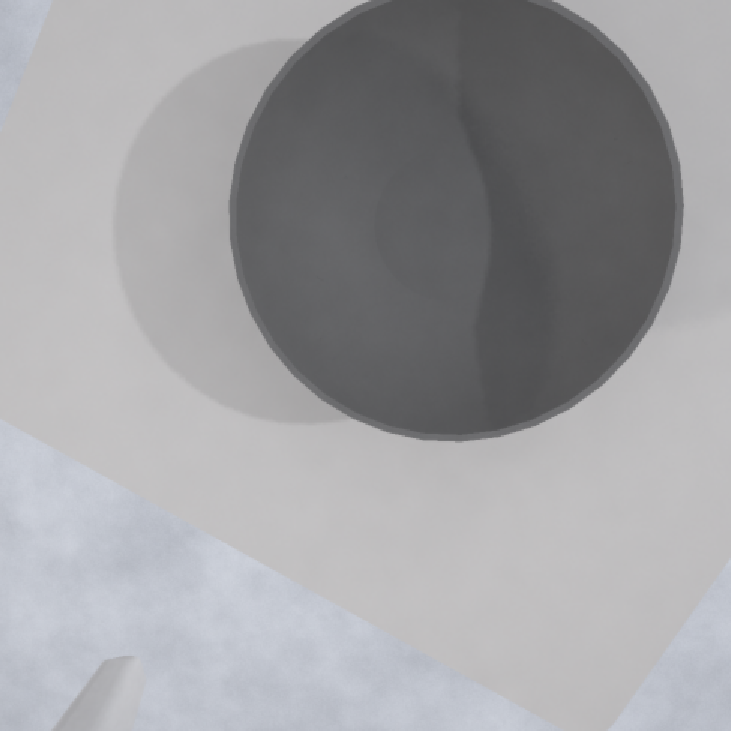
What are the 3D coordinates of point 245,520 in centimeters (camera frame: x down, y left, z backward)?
(8.4, 6.5, -38.6)

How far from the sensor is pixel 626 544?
362 mm

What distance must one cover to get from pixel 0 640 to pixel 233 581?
147 millimetres

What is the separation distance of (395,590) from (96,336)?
209mm

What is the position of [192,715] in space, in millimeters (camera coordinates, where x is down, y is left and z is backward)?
(201, 99, -412)

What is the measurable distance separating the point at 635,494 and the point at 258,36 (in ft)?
0.960

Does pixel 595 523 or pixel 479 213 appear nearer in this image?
pixel 479 213

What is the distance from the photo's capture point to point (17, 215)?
1.214 ft

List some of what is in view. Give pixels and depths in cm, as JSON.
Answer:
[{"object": "bowl", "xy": [457, 210], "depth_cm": 33.8}]

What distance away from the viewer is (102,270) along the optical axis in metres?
0.370

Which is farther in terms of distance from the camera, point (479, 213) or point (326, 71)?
point (479, 213)

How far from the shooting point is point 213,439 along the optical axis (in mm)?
379

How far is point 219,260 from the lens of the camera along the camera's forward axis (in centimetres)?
36.1

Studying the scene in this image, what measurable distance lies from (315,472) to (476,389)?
103 mm

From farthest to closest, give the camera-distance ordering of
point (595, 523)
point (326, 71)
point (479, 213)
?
point (595, 523) > point (479, 213) > point (326, 71)

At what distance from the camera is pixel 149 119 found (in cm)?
35.3

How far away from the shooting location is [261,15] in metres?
0.337

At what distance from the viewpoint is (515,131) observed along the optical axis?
325mm
